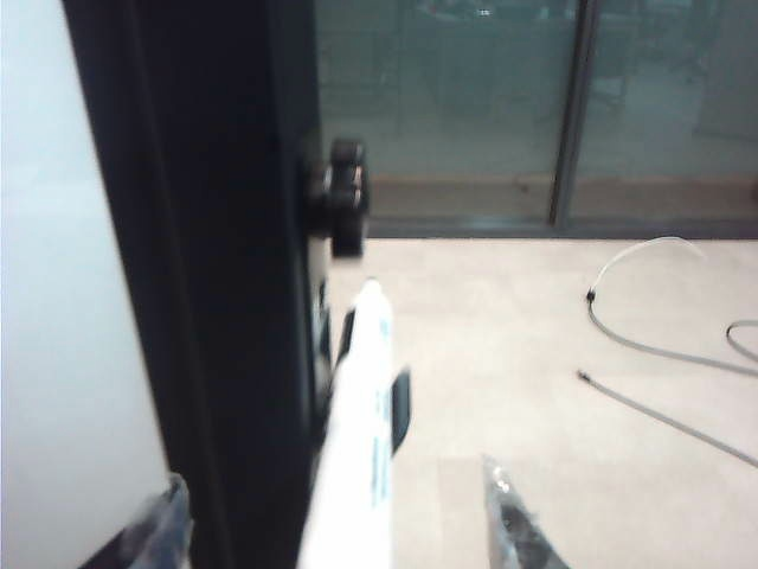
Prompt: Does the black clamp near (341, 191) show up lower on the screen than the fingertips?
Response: no

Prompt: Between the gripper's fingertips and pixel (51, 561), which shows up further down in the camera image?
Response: pixel (51, 561)

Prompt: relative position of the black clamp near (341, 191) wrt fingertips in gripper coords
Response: right 1 mm / up 47 mm / forward 25 mm

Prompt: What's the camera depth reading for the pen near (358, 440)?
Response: approx. 107 mm

